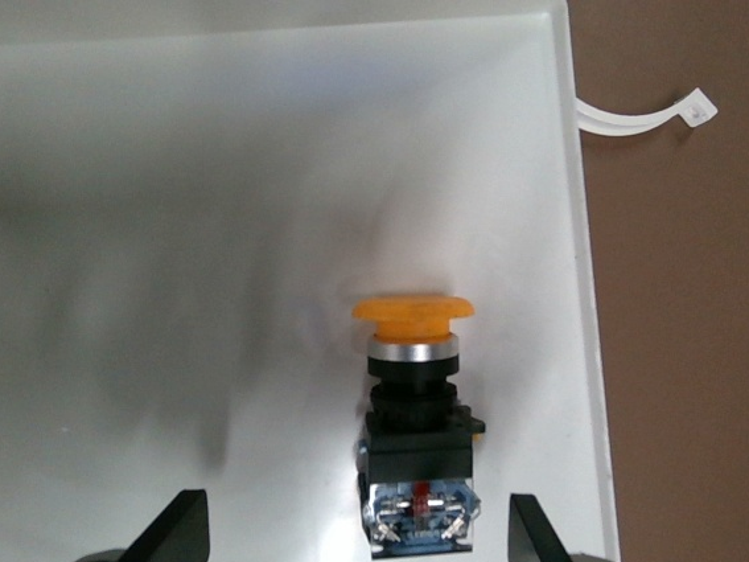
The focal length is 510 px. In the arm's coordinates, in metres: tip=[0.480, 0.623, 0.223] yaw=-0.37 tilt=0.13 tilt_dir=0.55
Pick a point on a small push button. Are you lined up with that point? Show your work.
Small push button: pixel (414, 425)
Where the gripper would land: (363, 505)
Error right in the image ≈ 0.015 m
Error up in the image ≈ 0.027 m
Image right, in the arm's axes = (cos(yaw), sin(yaw)) = (cos(-0.37), sin(-0.37)) = (0.932, -0.362)
Image up, in the arm's axes = (-sin(yaw), cos(yaw)) = (0.362, 0.932)
Move = error right · image right + error up · image up = 0.015 · (0.932, -0.362) + 0.027 · (0.362, 0.932) = (0.024, 0.020) m
New position = tip + move = (0.480, 0.623) + (0.024, 0.020) = (0.504, 0.643) m
Distance to move = √(0.024² + 0.020²) = 0.031 m
Lined up (within 0.02 m)? 0.031 ≥ 0.02, so no
